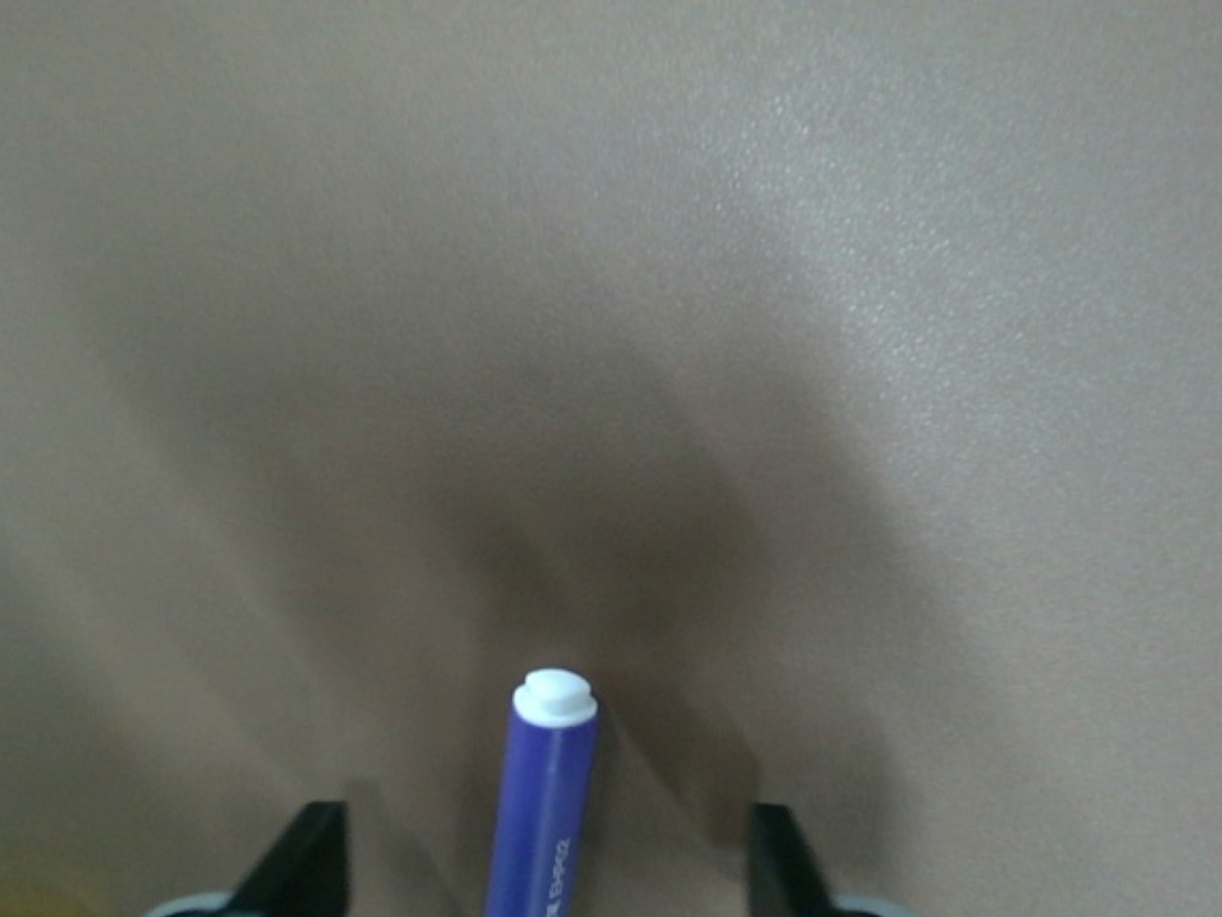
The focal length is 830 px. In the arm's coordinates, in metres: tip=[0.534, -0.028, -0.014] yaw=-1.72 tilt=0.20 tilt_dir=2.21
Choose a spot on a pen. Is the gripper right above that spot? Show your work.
Pen: pixel (543, 845)
Where the gripper would land: (546, 835)
Gap right in the picture ~ 0.002 m
Gap up in the picture ~ 0.007 m
Picture right, in the arm's axes = (cos(yaw), sin(yaw)) = (cos(-1.72), sin(-1.72)) = (-0.149, -0.989)
Picture up, in the arm's axes = (-sin(yaw), cos(yaw)) = (0.989, -0.149)
Move = gap right * picture right + gap up * picture up = 0.002 * (-0.149, -0.989) + 0.007 * (0.989, -0.149) = (0.007, -0.003) m
Target = tip + move = (0.534, -0.028) + (0.007, -0.003) = (0.541, -0.031) m
Length of the move = sqrt(0.007**2 + (-0.003)**2) = 0.008 m
Lined up (within 0.02 m)? 0.008 < 0.02, so yes
